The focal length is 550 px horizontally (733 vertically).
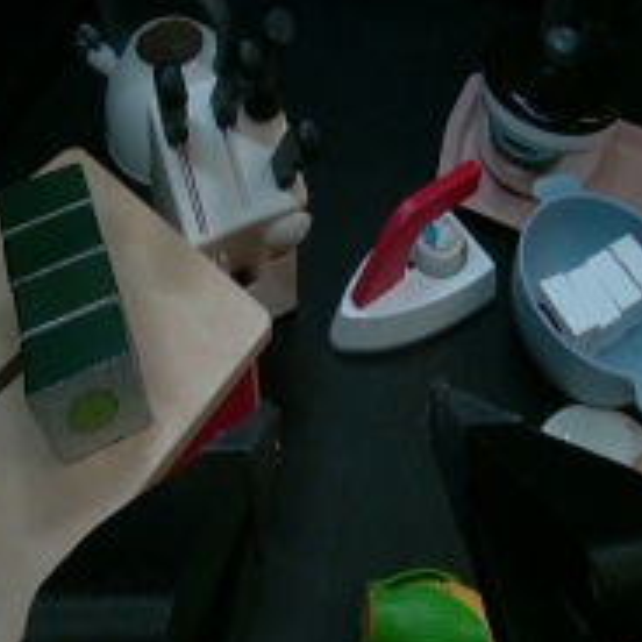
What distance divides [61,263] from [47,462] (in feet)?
0.221

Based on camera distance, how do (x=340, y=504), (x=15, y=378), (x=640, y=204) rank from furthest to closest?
(x=640, y=204)
(x=340, y=504)
(x=15, y=378)

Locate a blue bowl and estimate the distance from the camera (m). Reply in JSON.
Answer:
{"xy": [605, 298], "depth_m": 0.373}

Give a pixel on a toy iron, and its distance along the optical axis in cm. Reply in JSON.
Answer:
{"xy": [406, 252], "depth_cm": 37.8}

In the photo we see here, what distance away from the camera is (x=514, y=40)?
45.5 centimetres

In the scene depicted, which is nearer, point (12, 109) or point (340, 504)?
point (340, 504)

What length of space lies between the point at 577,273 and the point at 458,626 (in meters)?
0.213

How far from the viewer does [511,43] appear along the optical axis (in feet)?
1.488

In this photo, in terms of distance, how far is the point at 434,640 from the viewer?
0.272 meters

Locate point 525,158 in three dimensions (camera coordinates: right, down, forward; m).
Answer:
(0.169, -0.101, 0.448)

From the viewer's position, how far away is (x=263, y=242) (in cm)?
33.9

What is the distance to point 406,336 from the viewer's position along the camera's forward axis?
0.398 meters

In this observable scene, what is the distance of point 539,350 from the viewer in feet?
1.201

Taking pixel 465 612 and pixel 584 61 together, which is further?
pixel 584 61

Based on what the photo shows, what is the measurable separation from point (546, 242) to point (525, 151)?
0.231 ft

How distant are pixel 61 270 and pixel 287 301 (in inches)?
6.95

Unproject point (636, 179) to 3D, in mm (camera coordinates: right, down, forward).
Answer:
(287, -97, 484)

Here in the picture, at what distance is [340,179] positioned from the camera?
480 millimetres

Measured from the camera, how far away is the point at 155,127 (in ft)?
1.113
